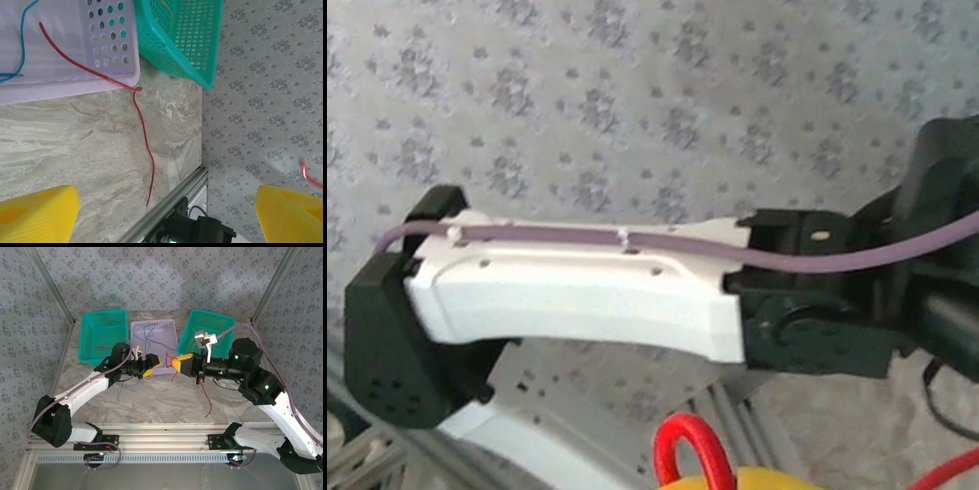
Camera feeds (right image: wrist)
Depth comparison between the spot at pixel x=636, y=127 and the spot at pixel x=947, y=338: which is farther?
The spot at pixel x=636, y=127.
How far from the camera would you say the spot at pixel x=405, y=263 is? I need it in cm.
39.2 centimetres.
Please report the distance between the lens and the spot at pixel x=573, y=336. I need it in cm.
38.2 centimetres.
